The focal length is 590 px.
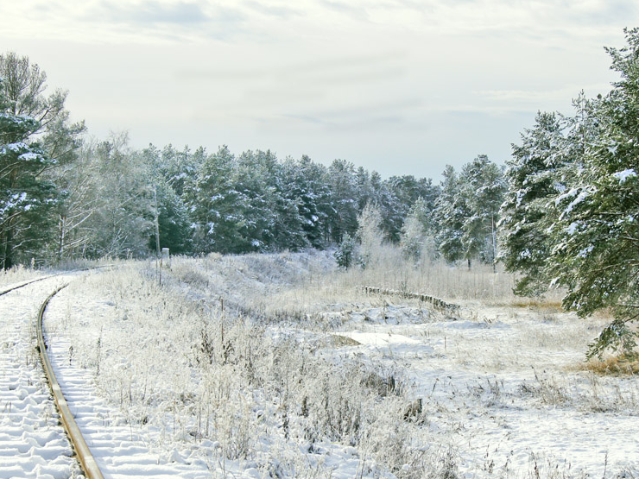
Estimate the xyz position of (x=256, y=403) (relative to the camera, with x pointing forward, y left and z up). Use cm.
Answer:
(791, 82, -215)

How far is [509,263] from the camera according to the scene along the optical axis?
27.8 meters

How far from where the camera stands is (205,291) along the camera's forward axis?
32607mm

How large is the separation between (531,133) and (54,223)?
99.0 ft

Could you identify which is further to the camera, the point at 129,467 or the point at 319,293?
the point at 319,293

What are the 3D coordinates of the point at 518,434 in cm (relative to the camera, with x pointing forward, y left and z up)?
(991, -338, -331)

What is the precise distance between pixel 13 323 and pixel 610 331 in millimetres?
14077

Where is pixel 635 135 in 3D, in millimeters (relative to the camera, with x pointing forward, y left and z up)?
(14224, -7826, 2565)

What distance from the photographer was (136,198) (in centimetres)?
6000

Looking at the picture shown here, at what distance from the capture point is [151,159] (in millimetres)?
78687

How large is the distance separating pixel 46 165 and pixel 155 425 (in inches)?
1305

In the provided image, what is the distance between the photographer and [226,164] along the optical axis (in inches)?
2588

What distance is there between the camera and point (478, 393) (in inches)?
500

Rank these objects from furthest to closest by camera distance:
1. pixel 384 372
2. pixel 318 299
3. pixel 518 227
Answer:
pixel 318 299, pixel 518 227, pixel 384 372

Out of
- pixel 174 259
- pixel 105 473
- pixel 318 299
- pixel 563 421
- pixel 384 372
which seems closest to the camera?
pixel 105 473

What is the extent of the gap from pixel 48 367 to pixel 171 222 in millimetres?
57426

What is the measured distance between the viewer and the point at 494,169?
172 ft

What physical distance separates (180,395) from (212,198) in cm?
5656

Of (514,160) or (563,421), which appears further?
(514,160)

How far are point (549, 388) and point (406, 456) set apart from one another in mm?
6809

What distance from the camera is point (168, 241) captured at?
217 feet

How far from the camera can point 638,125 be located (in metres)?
14.0

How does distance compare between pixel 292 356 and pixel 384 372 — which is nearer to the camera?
pixel 292 356
